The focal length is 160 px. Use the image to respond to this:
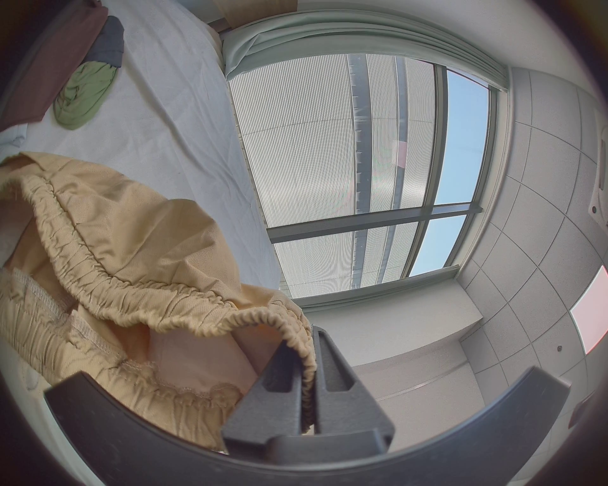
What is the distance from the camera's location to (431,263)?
2010 millimetres

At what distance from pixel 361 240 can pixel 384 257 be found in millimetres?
441

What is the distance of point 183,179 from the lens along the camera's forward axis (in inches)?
15.52

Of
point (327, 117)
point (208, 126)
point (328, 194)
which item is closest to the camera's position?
point (208, 126)

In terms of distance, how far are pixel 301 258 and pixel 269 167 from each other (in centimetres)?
89.8

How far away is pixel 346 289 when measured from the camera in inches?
78.90

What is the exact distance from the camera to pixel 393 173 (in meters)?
1.25

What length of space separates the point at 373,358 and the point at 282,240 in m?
1.59

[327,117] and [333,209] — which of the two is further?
[333,209]

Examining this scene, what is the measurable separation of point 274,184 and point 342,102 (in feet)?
2.57

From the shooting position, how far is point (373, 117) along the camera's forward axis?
0.95m

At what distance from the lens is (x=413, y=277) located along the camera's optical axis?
6.371 ft

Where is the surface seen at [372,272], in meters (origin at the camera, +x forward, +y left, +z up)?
(1.884, -0.825, -0.358)

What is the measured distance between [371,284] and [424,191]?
128.1cm

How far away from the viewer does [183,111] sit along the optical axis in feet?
1.19

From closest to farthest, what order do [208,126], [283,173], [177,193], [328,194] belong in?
1. [177,193]
2. [208,126]
3. [283,173]
4. [328,194]

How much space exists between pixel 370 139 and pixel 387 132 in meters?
0.15

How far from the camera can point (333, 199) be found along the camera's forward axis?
1.38 m

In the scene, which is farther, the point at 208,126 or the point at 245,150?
the point at 245,150

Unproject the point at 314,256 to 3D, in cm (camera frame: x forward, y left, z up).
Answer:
(163.1, -10.6, -13.4)

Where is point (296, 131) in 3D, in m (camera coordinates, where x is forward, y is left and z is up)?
(0.994, 0.053, 0.769)

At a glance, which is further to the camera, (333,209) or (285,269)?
(285,269)

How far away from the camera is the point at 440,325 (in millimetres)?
1559
